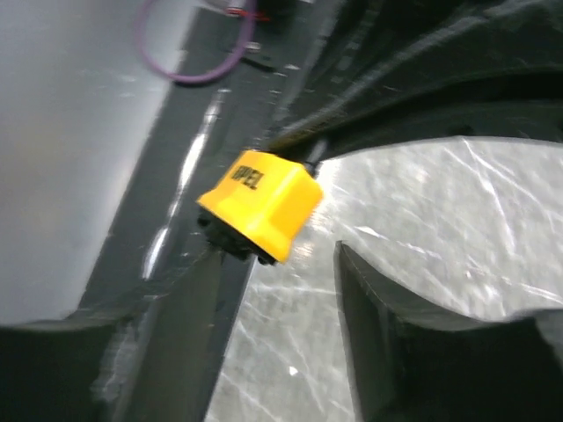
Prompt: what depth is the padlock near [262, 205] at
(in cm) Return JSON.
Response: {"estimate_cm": 12.4}

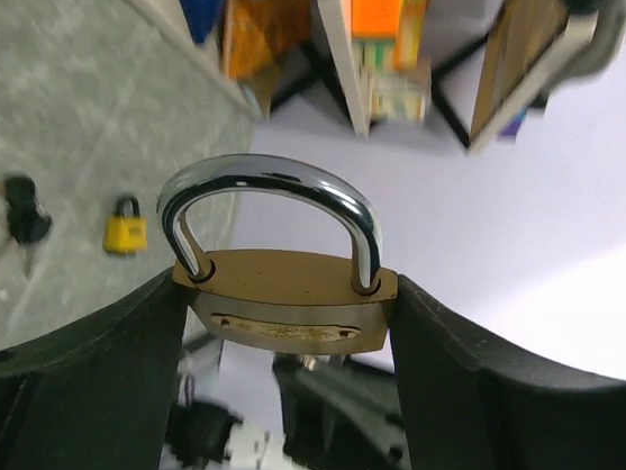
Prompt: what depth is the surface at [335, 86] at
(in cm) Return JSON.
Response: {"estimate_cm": 84.4}

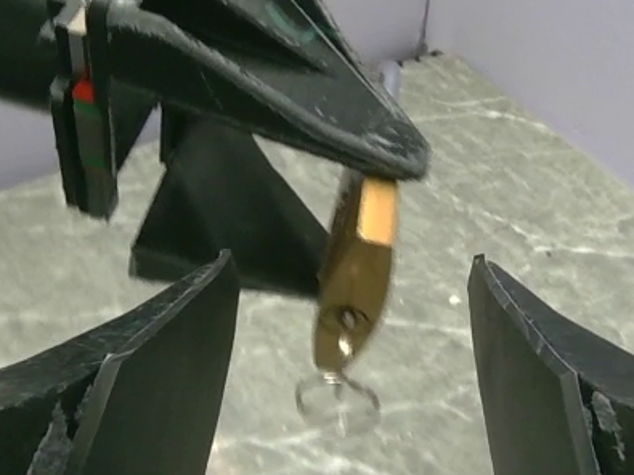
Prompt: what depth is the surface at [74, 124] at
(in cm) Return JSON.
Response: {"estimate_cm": 17.1}

